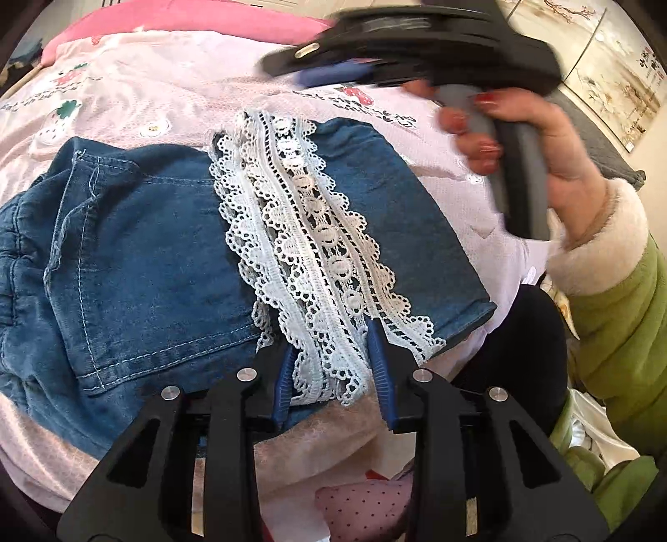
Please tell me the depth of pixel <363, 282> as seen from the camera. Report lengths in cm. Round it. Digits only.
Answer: 13
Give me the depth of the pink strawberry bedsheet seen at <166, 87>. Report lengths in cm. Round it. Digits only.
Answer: 22
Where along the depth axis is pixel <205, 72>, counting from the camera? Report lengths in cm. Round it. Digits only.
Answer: 28
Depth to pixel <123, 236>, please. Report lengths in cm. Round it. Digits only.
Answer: 9
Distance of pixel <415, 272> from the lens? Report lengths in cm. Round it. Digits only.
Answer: 16
